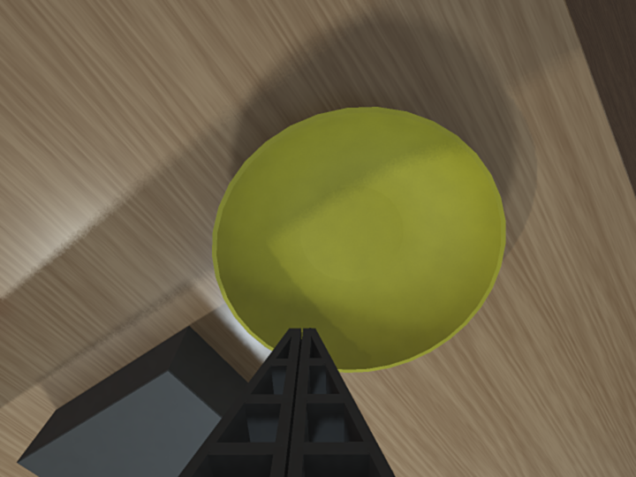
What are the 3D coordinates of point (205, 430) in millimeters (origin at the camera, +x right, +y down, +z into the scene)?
(-91, 156, 299)

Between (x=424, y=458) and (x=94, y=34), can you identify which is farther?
(x=424, y=458)

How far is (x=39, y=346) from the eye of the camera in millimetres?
327

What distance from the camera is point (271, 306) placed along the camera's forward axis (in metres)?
0.289

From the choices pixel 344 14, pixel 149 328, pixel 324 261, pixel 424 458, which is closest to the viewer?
pixel 344 14

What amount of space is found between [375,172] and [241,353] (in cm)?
20.2

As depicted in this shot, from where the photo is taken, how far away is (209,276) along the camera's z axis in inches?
11.92

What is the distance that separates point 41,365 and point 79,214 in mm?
162

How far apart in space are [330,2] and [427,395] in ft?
1.133

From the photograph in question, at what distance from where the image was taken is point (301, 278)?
30.0cm

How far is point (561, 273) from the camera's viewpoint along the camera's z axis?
1.022 ft

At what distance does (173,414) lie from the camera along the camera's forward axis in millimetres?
290

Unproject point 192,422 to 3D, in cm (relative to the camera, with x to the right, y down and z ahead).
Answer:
(-10.1, 14.7, 29.5)

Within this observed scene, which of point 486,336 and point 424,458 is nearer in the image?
point 486,336

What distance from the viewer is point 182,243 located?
290mm

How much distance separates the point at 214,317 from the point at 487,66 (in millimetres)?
283

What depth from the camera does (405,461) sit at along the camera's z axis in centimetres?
40.3
